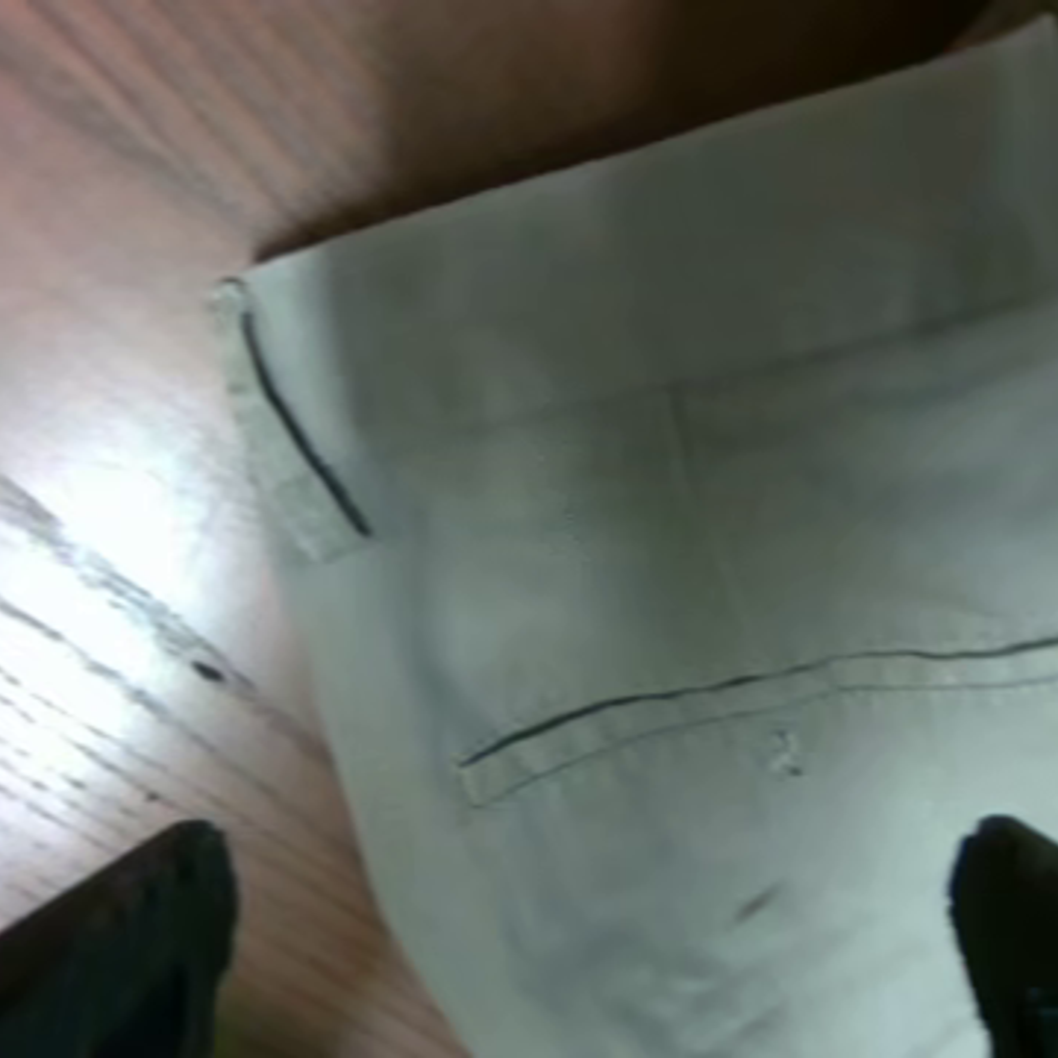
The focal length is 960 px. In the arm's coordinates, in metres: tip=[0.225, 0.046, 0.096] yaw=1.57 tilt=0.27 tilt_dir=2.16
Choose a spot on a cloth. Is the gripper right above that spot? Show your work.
Cloth: pixel (815, 548)
Going straight down, the gripper lands at: (476, 539)
Offset right in the image ~ 0.074 m
Offset up in the image ~ -0.005 m
Image right, in the arm's axes = (cos(yaw), sin(yaw)) = (cos(1.57), sin(1.57)) = (0.001, 1.000)
Image up, in the arm's axes = (-sin(yaw), cos(yaw)) = (-1.000, 0.001)
Move = offset right * image right + offset up * image up = 0.074 * (0.001, 1.000) + (-0.005) * (-1.000, 0.001) = (0.005, 0.074) m
Target = tip + move = (0.225, 0.046) + (0.005, 0.074) = (0.230, 0.120) m
Length of the move = sqrt(0.005**2 + 0.074**2) = 0.074 m
Lined up (within 0.02 m)? 0.074 >= 0.02, so no
